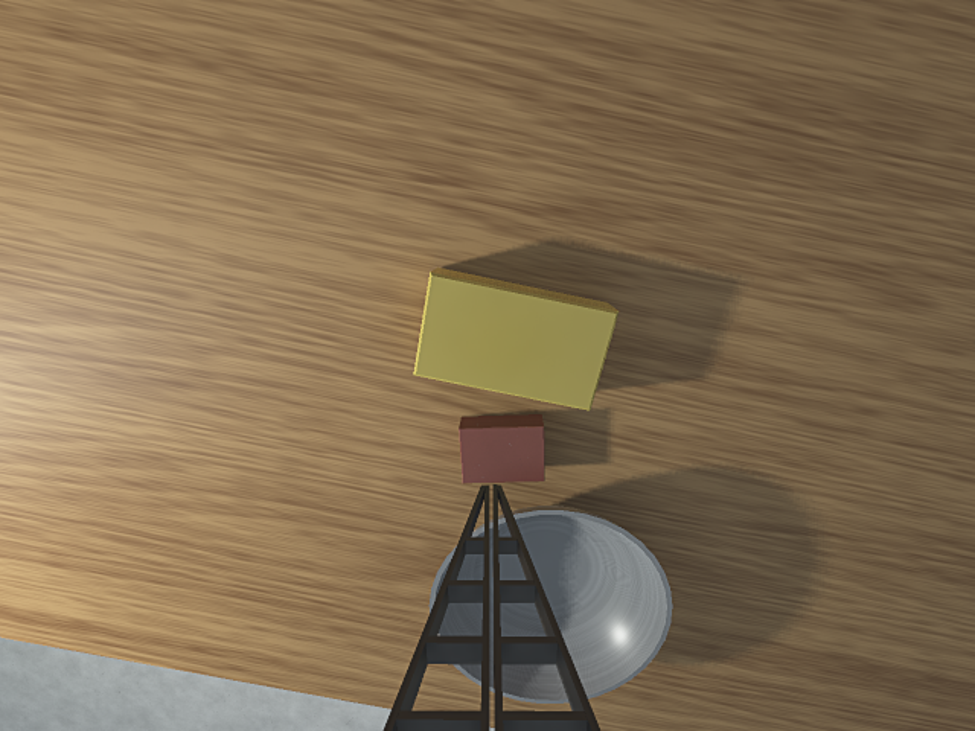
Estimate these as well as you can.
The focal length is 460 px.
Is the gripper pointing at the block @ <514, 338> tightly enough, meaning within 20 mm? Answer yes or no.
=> no
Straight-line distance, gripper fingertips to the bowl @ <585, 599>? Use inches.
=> approx. 7.1 in
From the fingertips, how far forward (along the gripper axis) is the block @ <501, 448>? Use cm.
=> approx. 7.8 cm
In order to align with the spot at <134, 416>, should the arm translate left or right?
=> left
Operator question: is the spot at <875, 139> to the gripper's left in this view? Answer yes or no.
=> no
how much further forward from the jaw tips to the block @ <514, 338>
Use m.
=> approx. 0.073 m
